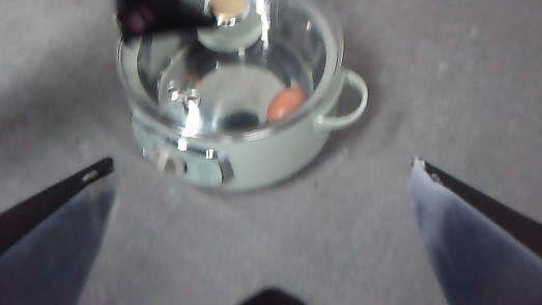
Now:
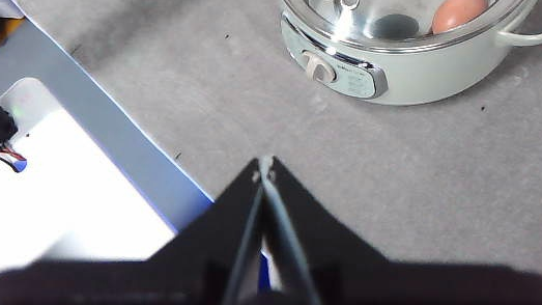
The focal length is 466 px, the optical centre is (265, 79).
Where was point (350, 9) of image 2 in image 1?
[197, 108]
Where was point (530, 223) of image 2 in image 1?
[363, 282]
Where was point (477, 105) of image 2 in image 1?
[311, 183]
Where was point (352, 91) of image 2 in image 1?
[202, 181]
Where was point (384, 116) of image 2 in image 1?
[235, 203]
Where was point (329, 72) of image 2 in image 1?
[179, 165]
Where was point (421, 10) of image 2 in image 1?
[258, 105]
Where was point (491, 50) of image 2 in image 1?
[313, 134]
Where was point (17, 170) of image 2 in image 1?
out of view
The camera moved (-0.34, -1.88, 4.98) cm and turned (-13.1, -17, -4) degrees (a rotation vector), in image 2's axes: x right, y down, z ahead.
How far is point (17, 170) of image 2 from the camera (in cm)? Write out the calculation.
Same point in image 1: out of view, so can't triangulate
Depth ≈ 56.1 cm
